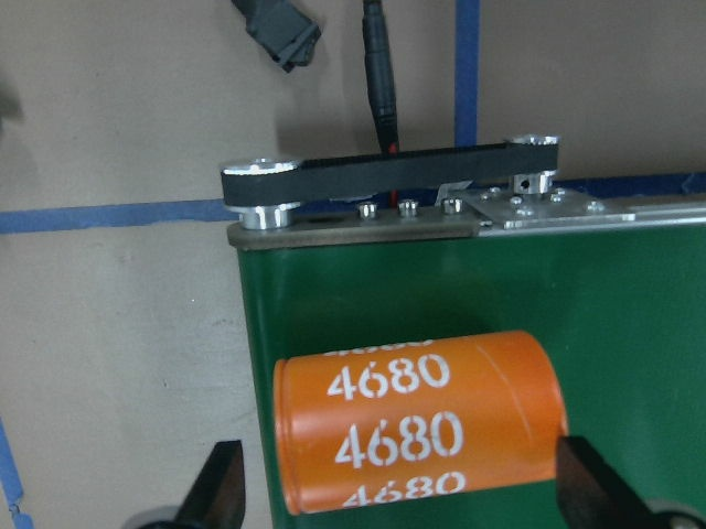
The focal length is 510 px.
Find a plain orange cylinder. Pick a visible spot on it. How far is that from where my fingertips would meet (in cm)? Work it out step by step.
Where the fingertips would meet: pixel (395, 449), depth ~ 16.0 cm
Plain orange cylinder: pixel (432, 418), depth ~ 14.1 cm
Ahead = object depth - fingertip depth = 14.1 - 16.0 = -1.9 cm
Right of the fingertips ~ 0.9 cm
Down from the fingertips ~ -1.6 cm
Straight-line distance = sqrt(ahead**2 + right**2 + down**2) = sqrt((-1.9)**2 + 0.9**2 + (-1.6)**2) = 2.6 cm
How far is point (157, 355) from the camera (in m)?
0.252
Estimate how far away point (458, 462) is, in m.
0.142
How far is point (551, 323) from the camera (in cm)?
18.0
